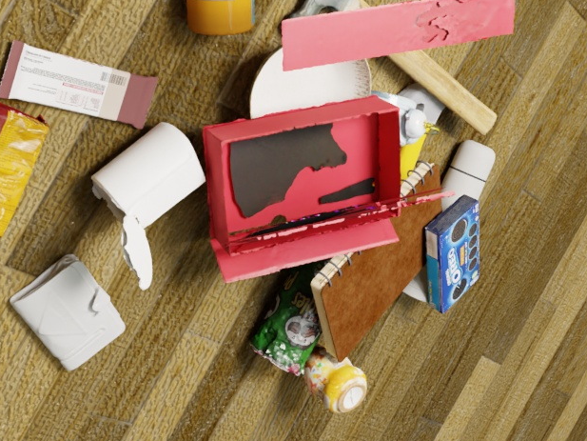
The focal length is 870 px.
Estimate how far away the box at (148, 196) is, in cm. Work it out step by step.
Edges: (96, 172), (150, 285)
Real size ≈ 12.3 cm
Size in the image = sqrt((150 - 96)^2 + (285 - 172)^2) = 125 px
Depth = focal length * real size / size in the image = 870 * 12.3 / 125 = 85.6 cm
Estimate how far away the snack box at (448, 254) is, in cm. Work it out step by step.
Edges: (467, 195), (441, 312)
Real size ≈ 15.6 cm
Size in the image = sqrt((467 - 441)^2 + (312 - 195)^2) = 120 px
Depth = focal length * real size / size in the image = 870 * 15.6 / 120 = 113.1 cm
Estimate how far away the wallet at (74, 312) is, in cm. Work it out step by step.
Edges: (40, 273), (101, 349)
Real size ≈ 10.1 cm
Size in the image = sqrt((101 - 40)^2 + (349 - 273)^2) = 97 px
Depth = focal length * real size / size in the image = 870 * 10.1 / 97 = 90.6 cm
